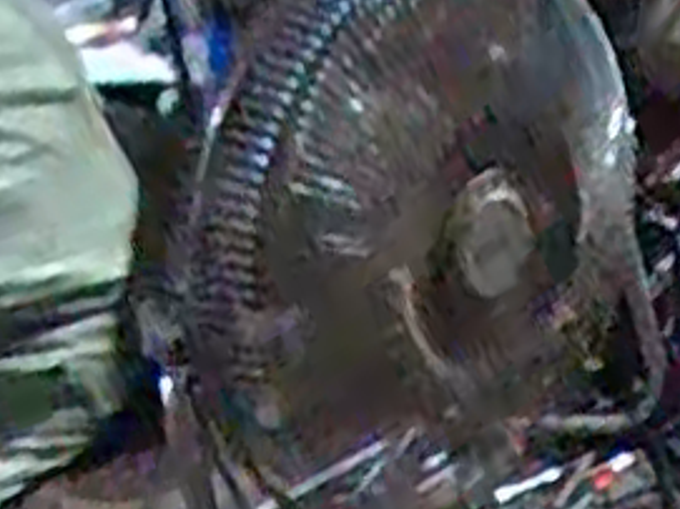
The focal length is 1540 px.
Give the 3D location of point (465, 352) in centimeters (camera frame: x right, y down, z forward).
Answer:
(9.4, 7.3, 114.5)

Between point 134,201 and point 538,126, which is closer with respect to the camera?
point 538,126

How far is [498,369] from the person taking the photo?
3.810 ft

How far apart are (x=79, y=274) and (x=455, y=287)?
1.012 feet

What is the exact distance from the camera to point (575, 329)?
3.819 feet

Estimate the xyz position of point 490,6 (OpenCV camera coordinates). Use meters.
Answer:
(0.101, -0.166, 1.032)

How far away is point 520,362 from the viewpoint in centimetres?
116.3

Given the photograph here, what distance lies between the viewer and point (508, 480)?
1205 mm

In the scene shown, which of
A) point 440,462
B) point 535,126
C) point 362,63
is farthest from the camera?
point 440,462

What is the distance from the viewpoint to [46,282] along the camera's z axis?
1.215 m

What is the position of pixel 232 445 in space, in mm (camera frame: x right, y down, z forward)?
(-80, 142, 1149)

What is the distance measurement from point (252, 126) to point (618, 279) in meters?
0.358

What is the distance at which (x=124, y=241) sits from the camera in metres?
1.245

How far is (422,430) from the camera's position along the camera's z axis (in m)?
1.169

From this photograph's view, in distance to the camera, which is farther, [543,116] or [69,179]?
[69,179]

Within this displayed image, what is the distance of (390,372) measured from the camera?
114.3 centimetres

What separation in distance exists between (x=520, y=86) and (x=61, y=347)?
0.432 metres

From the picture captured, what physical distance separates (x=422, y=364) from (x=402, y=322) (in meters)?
0.047

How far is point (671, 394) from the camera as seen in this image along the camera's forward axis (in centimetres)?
120.1

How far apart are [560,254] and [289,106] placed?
10.89 inches

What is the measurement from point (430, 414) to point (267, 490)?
0.136 m

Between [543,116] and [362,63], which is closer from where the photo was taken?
[362,63]

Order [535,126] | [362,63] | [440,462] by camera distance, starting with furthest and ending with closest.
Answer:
[440,462] > [535,126] > [362,63]
